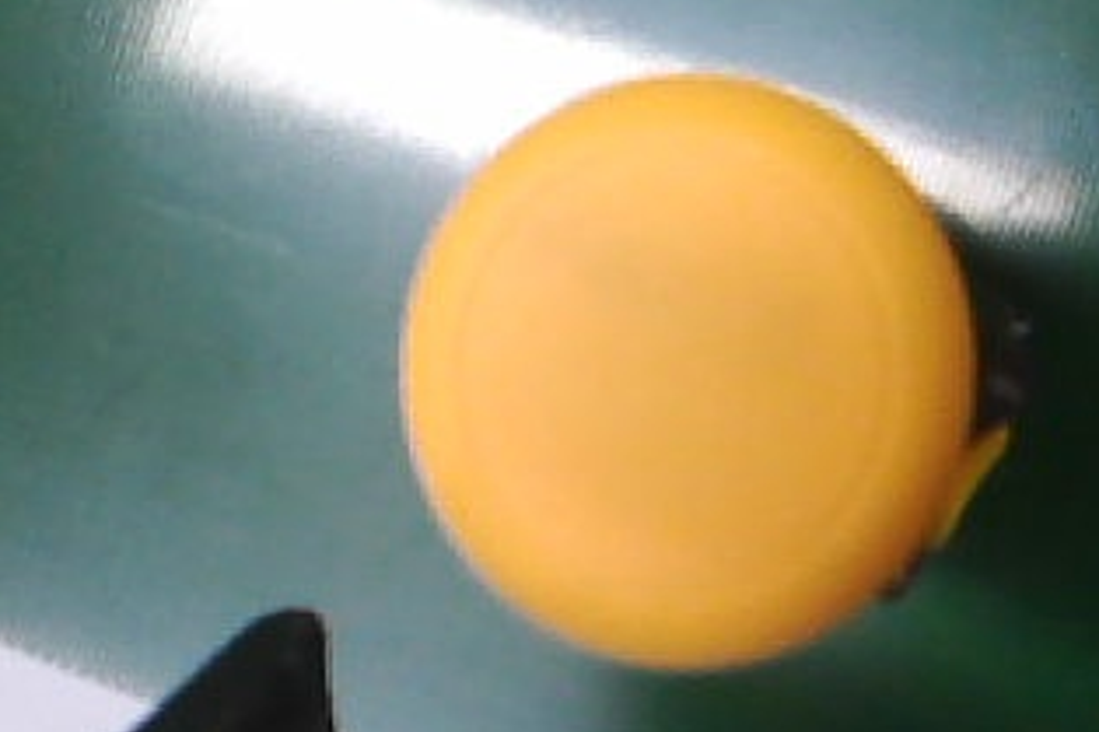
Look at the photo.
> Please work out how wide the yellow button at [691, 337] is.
3.6 centimetres
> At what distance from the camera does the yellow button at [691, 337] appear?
10.5 centimetres
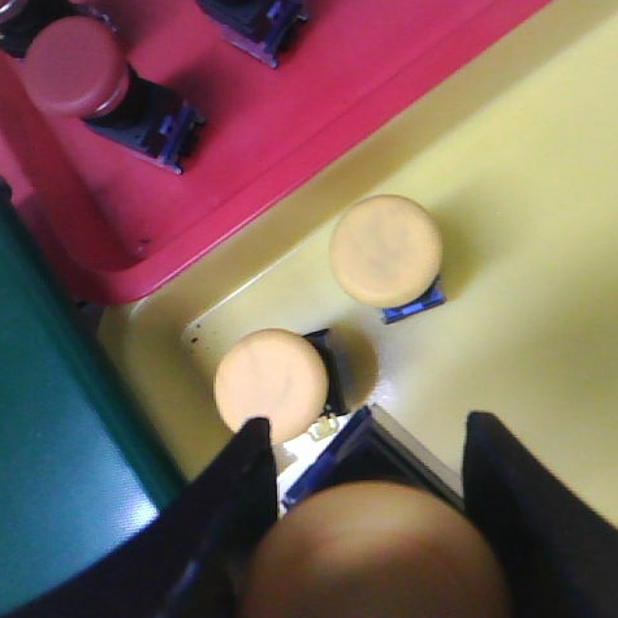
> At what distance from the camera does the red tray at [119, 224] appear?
30.9 centimetres
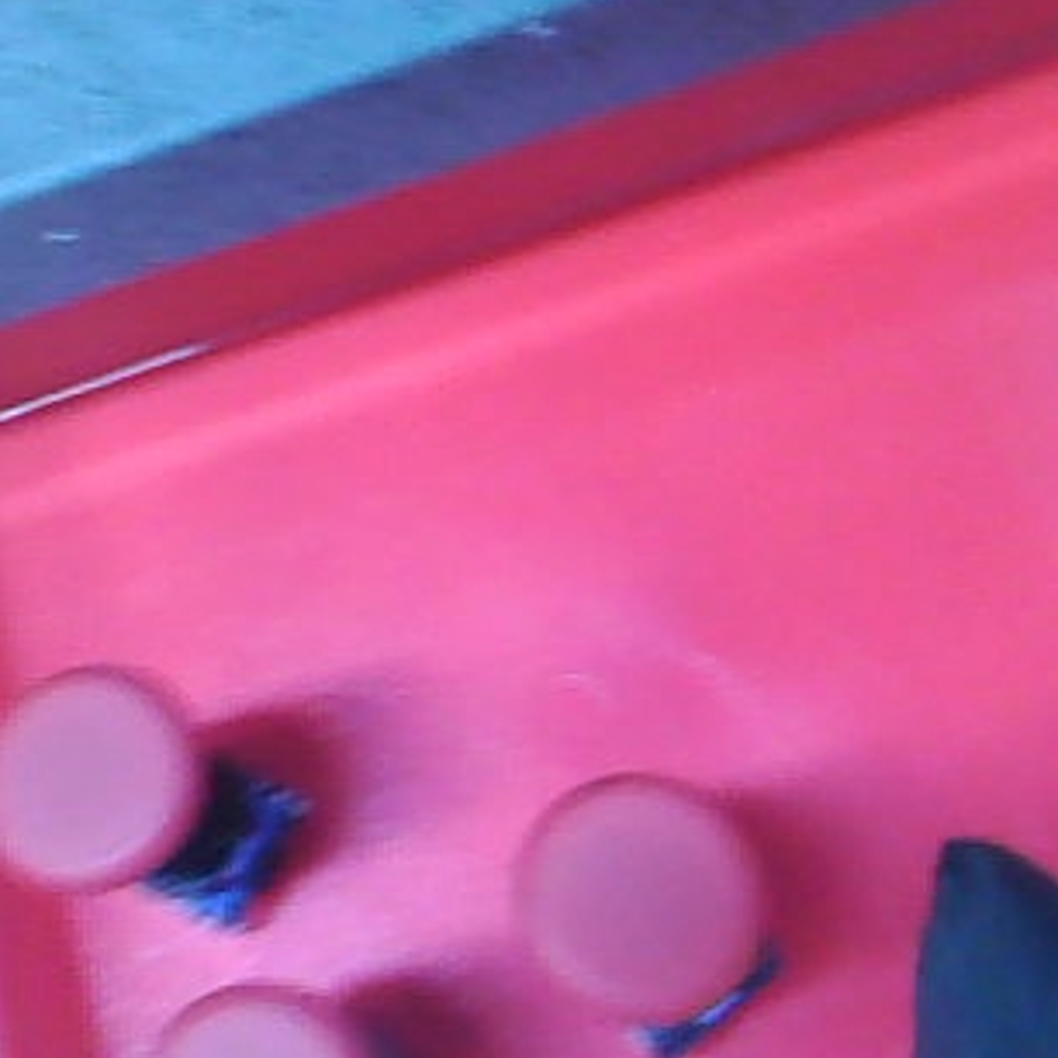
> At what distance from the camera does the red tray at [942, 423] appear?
35.4 centimetres
